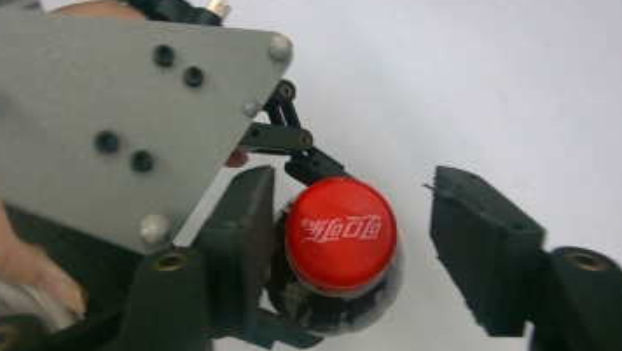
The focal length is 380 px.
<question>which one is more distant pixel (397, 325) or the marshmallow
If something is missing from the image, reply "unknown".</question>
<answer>unknown</answer>
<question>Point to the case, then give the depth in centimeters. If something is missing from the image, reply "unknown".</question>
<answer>unknown</answer>
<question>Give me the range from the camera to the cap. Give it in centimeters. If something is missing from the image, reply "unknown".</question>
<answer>8.8 cm</answer>
